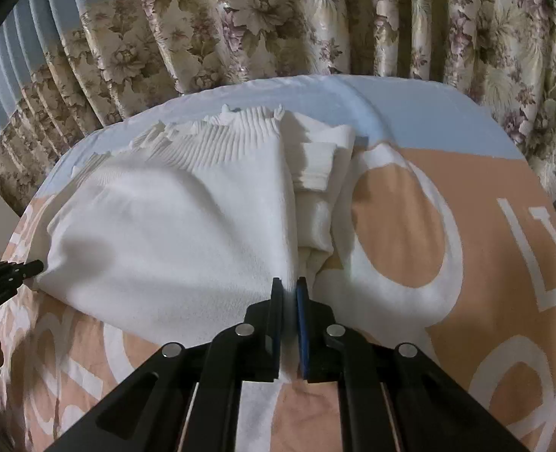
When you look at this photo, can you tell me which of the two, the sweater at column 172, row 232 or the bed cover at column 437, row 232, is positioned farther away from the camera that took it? The sweater sits farther back.
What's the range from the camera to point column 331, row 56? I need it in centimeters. That's 41.9cm.
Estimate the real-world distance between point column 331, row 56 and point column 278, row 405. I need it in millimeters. About 590mm apart.
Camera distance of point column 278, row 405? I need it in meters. Looks like 0.097m.
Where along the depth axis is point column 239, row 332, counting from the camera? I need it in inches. Approximately 3.0in.
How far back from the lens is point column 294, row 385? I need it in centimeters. The depth is 10.4cm.
